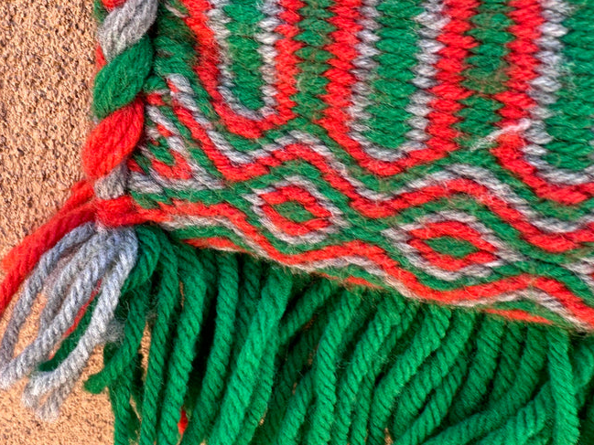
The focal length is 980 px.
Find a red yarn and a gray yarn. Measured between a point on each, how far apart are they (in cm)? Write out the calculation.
Red yarn: at (8, 291), depth ≈ 20.1 cm
Gray yarn: at (91, 337), depth ≈ 19.3 cm
Difference in the image plane ≈ 2.0 cm
Depth difference = 20.1 − 19.3 = 0.8 cm
Straight-line distance = √(difference in the image plane² + depth difference²) = √(2.0² + 0.8²) = 2.2 cm
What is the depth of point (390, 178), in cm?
18.5
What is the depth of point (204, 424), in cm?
20.8
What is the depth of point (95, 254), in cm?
19.7
